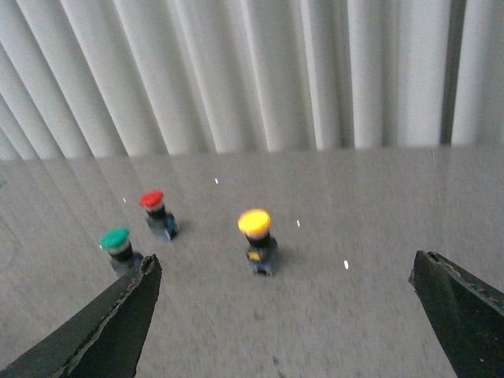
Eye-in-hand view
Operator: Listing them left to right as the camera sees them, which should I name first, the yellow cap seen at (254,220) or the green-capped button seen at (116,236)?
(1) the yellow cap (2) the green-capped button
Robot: (2) the green-capped button
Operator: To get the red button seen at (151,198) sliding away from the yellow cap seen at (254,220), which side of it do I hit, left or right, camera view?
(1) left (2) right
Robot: (2) right
